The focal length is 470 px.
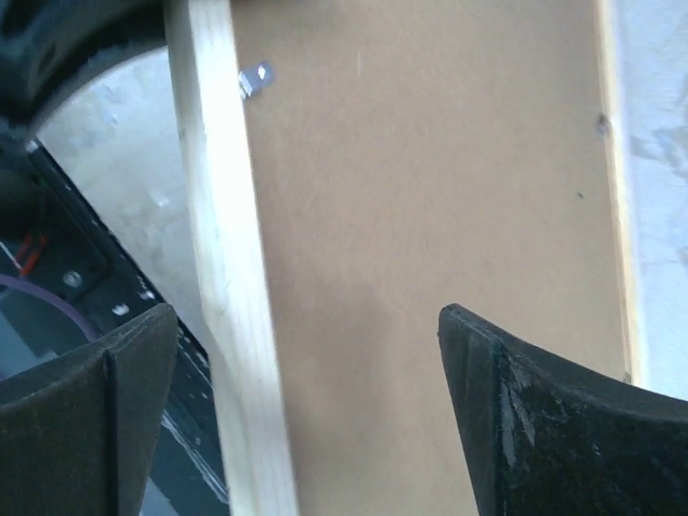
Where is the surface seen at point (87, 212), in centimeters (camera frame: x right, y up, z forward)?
(-23.0, 4.1, 40.3)

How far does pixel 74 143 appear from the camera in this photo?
0.403 metres

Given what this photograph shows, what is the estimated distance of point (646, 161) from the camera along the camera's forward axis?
366 millimetres

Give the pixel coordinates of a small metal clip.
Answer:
(255, 79)

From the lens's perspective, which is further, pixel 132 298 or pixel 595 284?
pixel 132 298

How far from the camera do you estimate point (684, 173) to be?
1.195ft

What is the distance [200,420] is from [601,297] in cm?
34.1

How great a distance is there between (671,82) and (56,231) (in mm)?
515

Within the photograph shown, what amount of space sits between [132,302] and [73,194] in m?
0.112

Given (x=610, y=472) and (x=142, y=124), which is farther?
(x=142, y=124)

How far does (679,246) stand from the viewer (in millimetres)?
367

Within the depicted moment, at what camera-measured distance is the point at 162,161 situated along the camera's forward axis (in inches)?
15.65

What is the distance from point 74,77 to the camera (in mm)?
136

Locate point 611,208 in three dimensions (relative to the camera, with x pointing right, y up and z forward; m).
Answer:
(0.203, 0.038, 0.368)

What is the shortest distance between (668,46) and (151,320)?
1.358 ft

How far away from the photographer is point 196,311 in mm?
403

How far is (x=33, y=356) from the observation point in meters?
0.411

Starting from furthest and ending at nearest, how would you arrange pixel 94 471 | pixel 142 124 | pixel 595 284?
pixel 142 124 → pixel 595 284 → pixel 94 471
